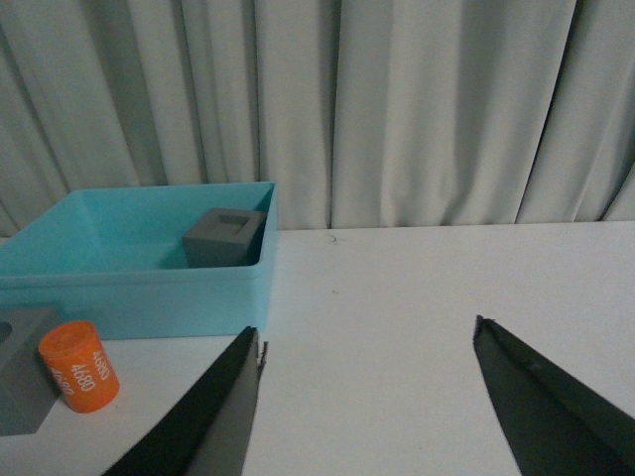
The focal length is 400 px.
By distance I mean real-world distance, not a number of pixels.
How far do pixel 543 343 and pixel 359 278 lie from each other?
0.242 metres

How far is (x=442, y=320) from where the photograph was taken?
493mm

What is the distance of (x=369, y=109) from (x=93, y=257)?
48.8 cm

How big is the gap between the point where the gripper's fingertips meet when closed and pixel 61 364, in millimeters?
355

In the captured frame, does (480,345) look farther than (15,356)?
No

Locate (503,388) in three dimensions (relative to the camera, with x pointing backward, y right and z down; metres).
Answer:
(-0.086, 0.041, 0.032)

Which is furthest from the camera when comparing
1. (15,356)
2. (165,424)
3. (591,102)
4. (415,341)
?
(591,102)

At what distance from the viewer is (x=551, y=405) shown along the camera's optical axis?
0.233 ft

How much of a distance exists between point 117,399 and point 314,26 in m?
0.506

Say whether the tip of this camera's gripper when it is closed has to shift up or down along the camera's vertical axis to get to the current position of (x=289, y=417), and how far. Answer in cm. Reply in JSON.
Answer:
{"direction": "down", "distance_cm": 14.7}

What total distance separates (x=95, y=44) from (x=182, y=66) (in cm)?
12.2

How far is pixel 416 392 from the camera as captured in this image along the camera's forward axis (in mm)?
402

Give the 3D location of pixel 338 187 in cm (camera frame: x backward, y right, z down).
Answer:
(-64.8, 3.4, -9.0)

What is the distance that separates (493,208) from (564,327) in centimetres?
26.6

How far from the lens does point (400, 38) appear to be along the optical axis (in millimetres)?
518

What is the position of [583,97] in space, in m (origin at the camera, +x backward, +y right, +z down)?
(-0.561, 0.381, -0.208)

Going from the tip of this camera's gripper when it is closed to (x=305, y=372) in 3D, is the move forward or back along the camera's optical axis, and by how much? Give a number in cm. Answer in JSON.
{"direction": "forward", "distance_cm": 32.8}

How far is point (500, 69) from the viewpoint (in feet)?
1.814

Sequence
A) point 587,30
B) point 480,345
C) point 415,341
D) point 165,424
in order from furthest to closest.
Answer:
point 587,30
point 415,341
point 480,345
point 165,424

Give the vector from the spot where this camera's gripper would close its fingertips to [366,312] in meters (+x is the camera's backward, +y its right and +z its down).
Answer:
(-0.408, 0.055, 0.068)

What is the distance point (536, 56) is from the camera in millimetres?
537

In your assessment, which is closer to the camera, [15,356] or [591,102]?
[15,356]

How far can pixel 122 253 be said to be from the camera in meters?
0.640

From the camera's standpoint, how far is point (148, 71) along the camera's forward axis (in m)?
0.532

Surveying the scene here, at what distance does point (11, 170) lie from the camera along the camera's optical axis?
626 millimetres

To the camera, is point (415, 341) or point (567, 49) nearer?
point (415, 341)
